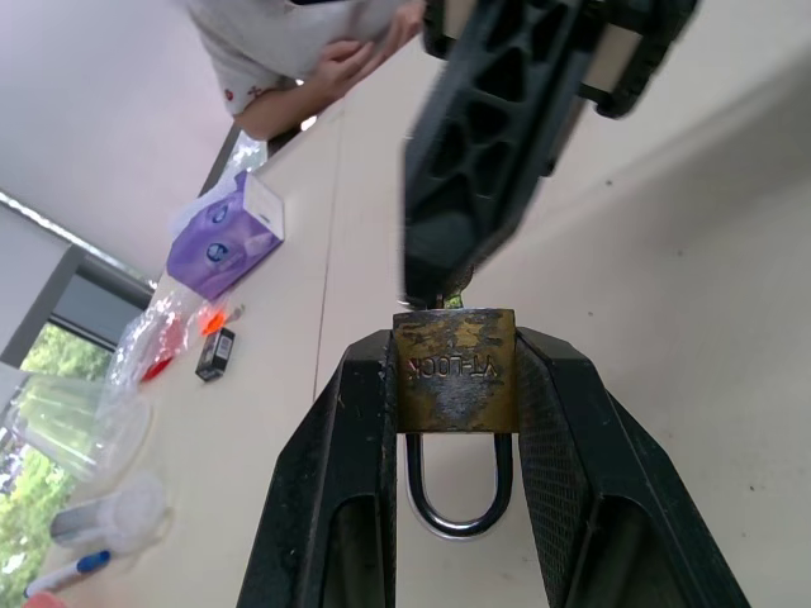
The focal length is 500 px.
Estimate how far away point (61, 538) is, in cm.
43.1
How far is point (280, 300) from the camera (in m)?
0.467
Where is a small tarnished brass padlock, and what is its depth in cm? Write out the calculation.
Position in the image: (454, 354)
Endpoints: (454, 309), (457, 430)
Apparent size = √((457 − 454)² + (430 − 309)²) = 121 px
True size ≈ 2.3 cm
Depth = focal length × true size ÷ apparent size = 500 × 2.3 ÷ 121 = 9.5 cm
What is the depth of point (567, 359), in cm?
7.8
